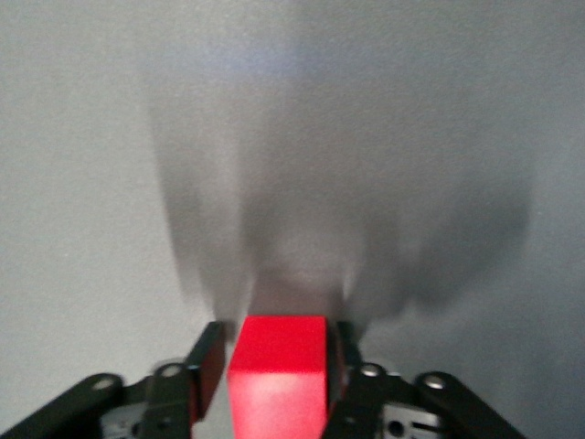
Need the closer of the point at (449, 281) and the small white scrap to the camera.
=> I can't see the small white scrap here.
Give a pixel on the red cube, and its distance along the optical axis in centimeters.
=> (279, 380), 12.3 cm
